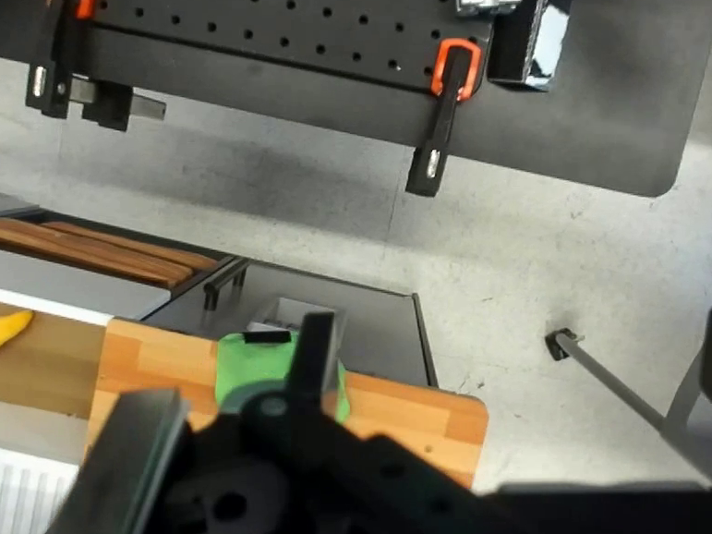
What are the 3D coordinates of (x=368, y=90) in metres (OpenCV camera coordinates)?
(0.009, -0.125, 0.477)

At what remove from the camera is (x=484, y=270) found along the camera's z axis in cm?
120.7

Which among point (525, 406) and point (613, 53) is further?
point (525, 406)

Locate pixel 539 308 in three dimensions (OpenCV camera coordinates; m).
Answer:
(0.335, 0.075, 1.209)

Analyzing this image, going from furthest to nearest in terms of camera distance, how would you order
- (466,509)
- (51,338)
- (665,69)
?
(51,338) → (665,69) → (466,509)

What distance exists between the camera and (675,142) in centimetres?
46.5

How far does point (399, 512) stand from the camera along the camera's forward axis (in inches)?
3.33

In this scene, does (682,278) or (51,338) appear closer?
(51,338)

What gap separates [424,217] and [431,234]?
0.033 meters

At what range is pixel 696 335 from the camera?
1.197 meters

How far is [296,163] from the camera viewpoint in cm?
121.5

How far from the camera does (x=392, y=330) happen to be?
924mm

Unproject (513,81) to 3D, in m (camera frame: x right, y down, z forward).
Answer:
(0.106, -0.125, 0.448)

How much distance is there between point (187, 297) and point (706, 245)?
89.8cm

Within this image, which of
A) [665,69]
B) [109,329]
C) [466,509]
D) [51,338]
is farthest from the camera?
[51,338]

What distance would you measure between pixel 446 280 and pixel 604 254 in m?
0.288

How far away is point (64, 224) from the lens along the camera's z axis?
3.671ft

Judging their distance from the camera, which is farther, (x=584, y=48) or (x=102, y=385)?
(x=102, y=385)

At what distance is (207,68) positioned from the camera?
1.598 feet

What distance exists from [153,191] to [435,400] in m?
0.771

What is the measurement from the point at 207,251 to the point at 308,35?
0.759 meters

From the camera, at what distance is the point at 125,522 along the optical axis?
0.300 ft

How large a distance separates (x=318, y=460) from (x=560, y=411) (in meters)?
1.222
